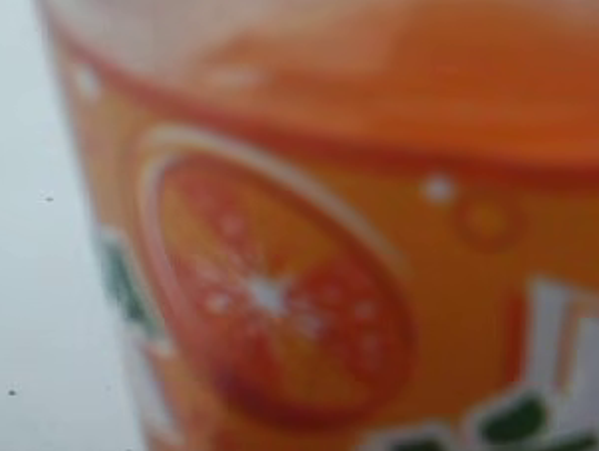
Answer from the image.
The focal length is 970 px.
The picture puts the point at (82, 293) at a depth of 11.1 in.
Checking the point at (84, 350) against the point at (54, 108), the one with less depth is the point at (84, 350).
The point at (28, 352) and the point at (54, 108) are 4.7 in apart.
